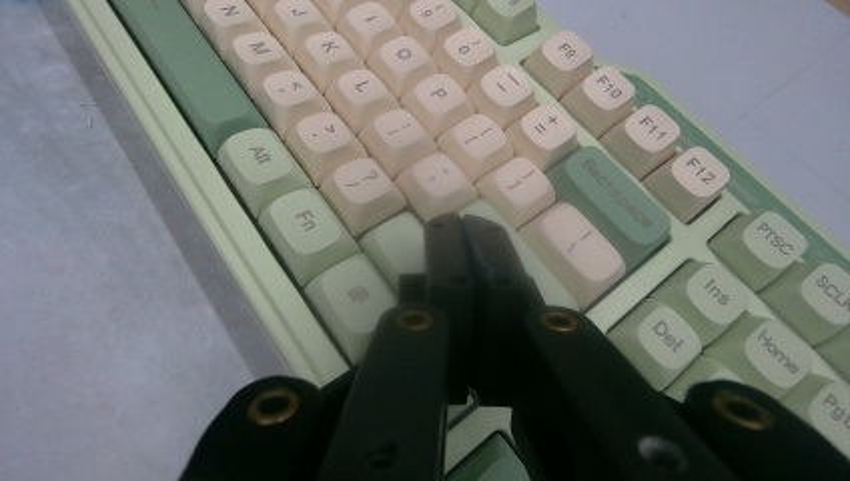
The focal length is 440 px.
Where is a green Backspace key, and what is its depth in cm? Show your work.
Position in the image: (608, 205)
Edge pixels: (570, 157), (653, 252)
Apparent size = sqrt((653 - 570)^2 + (252 - 157)^2) = 126 px
Actual size: about 3.5 cm
Distance = focal length * actual size / apparent size = 440 * 3.5 / 126 = 12.2 cm
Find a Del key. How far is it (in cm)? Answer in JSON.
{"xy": [666, 335], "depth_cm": 10.8}
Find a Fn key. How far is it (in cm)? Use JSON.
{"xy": [305, 221], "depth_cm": 10.9}
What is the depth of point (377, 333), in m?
0.071
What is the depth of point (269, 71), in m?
0.129
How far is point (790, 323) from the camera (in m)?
0.118
